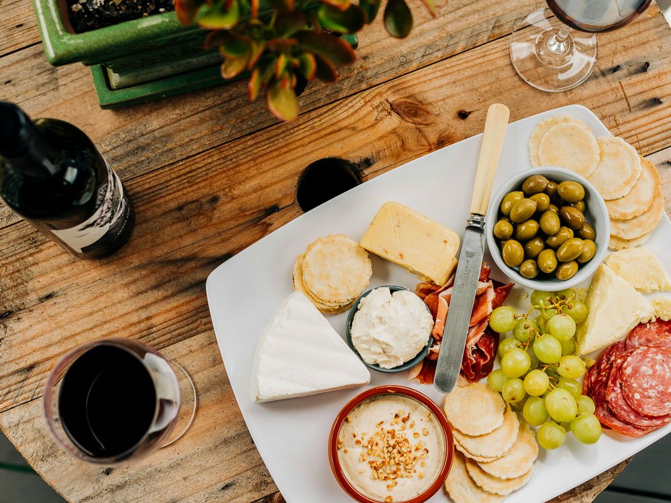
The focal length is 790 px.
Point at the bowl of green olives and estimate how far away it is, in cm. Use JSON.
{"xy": [548, 228], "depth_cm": 57.7}
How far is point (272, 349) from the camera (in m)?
0.59
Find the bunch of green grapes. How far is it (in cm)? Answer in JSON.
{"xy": [545, 367], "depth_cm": 59.6}
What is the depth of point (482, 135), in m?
0.62
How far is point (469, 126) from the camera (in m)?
0.64
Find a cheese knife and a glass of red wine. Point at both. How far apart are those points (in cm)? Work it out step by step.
Cheese knife: at (470, 252), depth ≈ 59.9 cm
Glass of red wine: at (117, 402), depth ≈ 54.7 cm
Difference in the image plane ≈ 27.4 cm
Depth difference = 59.9 - 54.7 = 5.2 cm
Distance = √(difference in the image plane² + depth difference²) = √(27.4² + 5.2²) = 27.9 cm
